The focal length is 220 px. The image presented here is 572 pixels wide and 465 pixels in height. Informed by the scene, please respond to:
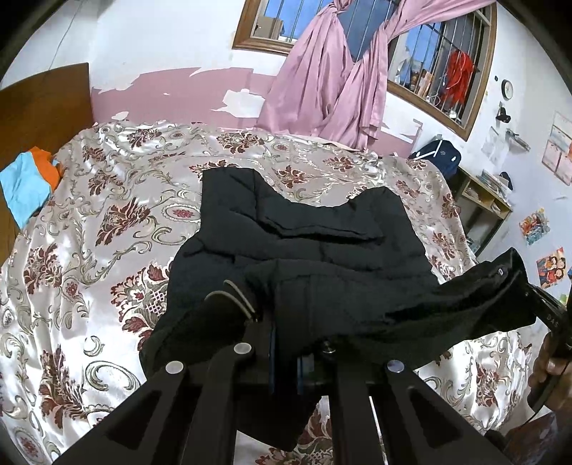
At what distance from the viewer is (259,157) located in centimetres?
75.9

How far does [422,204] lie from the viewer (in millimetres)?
941

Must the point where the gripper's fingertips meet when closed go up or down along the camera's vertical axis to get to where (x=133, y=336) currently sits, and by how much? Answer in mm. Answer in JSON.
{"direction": "down", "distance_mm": 70}

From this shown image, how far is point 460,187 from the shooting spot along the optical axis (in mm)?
1017

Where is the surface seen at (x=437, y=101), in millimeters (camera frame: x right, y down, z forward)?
(1083, -1031, 978)

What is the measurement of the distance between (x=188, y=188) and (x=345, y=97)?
0.987 metres

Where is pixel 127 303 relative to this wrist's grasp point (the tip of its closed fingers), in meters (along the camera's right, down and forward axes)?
(-0.196, 0.034, 0.092)

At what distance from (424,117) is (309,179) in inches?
44.71

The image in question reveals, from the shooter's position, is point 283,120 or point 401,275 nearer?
point 401,275

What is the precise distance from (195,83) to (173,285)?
113.8 cm

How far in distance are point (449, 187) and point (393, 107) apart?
62.3 centimetres

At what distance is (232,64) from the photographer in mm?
807

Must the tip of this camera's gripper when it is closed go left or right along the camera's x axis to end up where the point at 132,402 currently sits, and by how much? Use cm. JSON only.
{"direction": "left", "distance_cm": 4.8}

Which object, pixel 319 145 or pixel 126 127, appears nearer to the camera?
pixel 126 127

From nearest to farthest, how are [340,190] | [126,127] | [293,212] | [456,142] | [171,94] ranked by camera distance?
[293,212] < [340,190] < [126,127] < [171,94] < [456,142]

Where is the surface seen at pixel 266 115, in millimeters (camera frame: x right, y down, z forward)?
(-86, -713, 1020)

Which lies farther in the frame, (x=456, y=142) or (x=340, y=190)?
(x=456, y=142)

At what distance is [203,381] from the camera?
0.211 feet

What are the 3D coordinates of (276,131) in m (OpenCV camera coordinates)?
(-0.033, -0.643, 1.082)

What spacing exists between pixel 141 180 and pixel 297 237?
0.422m

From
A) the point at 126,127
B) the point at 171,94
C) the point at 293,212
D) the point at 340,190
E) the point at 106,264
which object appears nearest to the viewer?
the point at 106,264

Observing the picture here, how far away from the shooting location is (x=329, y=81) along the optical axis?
0.861 metres

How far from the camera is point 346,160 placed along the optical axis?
90.9 centimetres

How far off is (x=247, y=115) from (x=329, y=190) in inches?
30.22

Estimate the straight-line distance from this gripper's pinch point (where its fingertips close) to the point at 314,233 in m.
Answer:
0.276

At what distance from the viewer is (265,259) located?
1.066 feet

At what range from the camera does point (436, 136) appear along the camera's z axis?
1122mm
